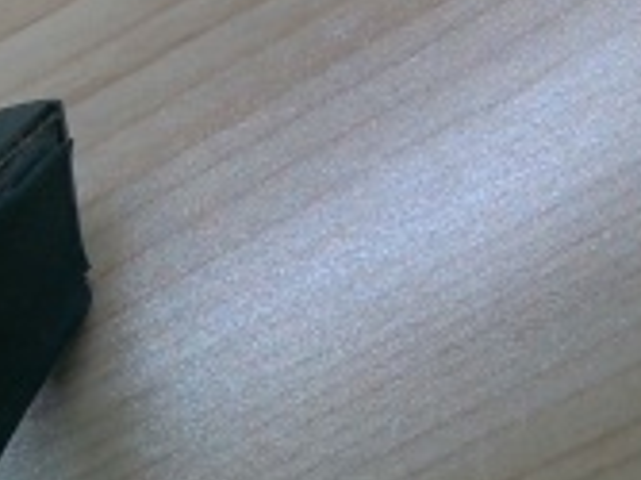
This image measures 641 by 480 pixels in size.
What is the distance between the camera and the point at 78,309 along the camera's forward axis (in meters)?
0.104

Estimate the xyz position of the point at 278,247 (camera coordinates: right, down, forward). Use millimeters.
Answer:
(-5, 1, 108)

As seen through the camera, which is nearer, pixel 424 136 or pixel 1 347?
pixel 1 347

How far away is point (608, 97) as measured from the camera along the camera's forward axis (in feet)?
0.375

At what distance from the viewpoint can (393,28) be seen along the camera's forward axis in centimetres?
11.8

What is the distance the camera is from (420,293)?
106mm

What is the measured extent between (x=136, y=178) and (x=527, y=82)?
56 mm

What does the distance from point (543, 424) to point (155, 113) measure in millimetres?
65

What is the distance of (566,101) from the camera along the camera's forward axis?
0.374 ft

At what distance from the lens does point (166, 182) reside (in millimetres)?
111

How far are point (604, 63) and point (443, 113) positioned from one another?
2.5 cm

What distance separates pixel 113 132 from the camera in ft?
0.373

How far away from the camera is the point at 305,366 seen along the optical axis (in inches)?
4.09

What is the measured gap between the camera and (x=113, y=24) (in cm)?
11.9

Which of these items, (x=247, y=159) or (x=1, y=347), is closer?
(x=1, y=347)

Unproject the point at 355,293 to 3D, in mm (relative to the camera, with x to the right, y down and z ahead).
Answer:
(5, 7, 106)

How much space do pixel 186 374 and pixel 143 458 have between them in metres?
0.011

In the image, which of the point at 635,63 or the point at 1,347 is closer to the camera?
the point at 1,347

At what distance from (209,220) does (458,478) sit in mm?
44

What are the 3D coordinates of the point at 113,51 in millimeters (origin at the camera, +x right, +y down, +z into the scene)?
(-29, -27, 117)

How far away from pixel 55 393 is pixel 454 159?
58mm
